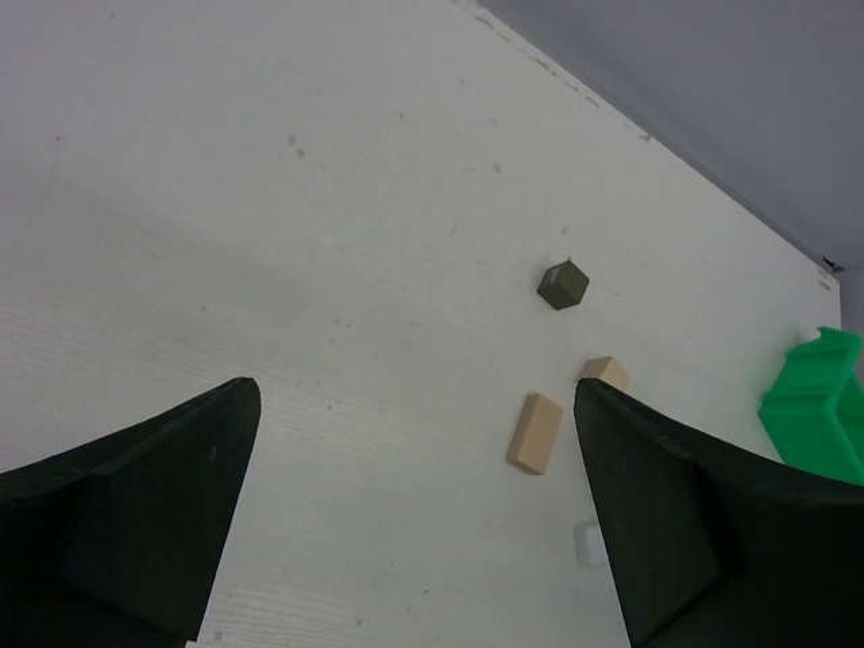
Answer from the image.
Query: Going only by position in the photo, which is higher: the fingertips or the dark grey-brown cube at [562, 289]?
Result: The dark grey-brown cube at [562, 289].
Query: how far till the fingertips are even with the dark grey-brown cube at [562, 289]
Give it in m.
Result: About 0.248 metres.
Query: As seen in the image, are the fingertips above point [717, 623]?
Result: Yes.
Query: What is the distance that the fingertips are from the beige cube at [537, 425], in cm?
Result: About 30.8 centimetres.
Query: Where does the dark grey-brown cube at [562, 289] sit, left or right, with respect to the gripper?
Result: Right.
